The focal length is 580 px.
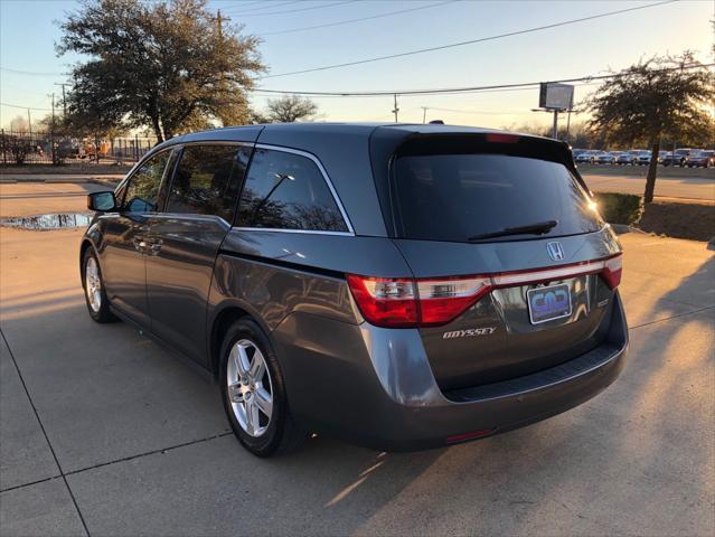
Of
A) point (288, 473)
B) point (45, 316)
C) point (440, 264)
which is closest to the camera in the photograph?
point (440, 264)

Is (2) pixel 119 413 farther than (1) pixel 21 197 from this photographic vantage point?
No

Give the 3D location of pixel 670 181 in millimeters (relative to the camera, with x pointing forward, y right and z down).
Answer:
(39656, 21423, -5930)

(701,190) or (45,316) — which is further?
(701,190)

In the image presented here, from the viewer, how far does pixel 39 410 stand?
3676 millimetres

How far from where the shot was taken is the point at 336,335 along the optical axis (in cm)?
249

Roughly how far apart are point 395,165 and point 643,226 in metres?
16.7

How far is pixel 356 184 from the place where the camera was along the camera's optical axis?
102 inches

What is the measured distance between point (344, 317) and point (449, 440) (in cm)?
70

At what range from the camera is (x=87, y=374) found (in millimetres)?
4273

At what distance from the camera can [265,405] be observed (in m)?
3.02

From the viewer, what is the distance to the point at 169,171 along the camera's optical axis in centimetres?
418

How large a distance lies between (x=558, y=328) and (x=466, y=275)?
692mm

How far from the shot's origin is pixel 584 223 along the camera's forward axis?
122 inches

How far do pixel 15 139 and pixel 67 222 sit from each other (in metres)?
32.3

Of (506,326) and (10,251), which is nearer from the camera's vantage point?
(506,326)

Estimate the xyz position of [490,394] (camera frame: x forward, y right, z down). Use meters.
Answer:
(2.55, 0.59, 0.55)

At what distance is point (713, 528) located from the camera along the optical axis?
2623 mm

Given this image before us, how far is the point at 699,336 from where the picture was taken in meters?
5.35

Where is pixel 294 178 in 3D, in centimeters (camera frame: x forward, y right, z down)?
(297, -32, -46)

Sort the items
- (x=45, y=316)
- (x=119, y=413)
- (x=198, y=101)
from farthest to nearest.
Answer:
1. (x=198, y=101)
2. (x=45, y=316)
3. (x=119, y=413)

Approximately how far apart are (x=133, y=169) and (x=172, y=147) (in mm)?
805

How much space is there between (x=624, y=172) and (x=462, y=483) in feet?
180
